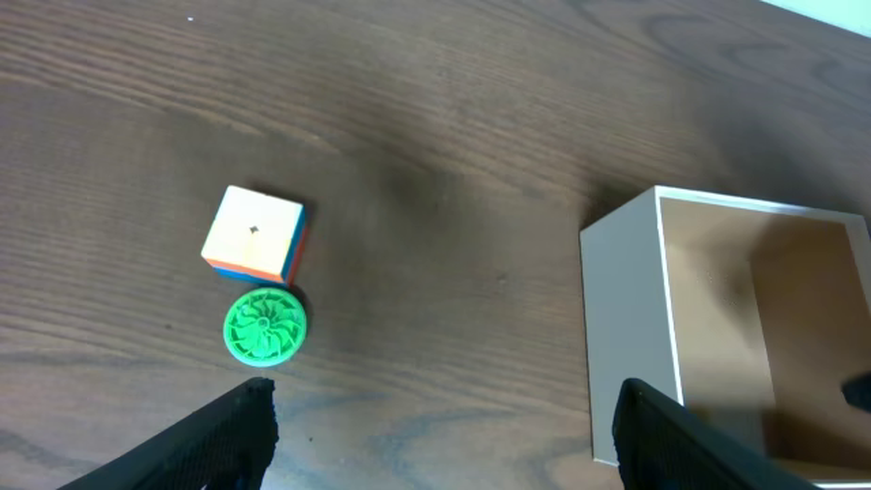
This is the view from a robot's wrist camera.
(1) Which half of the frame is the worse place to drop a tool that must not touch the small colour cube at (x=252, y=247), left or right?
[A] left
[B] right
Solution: [A] left
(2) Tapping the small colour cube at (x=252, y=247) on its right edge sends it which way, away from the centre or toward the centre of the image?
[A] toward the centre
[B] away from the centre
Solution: [B] away from the centre
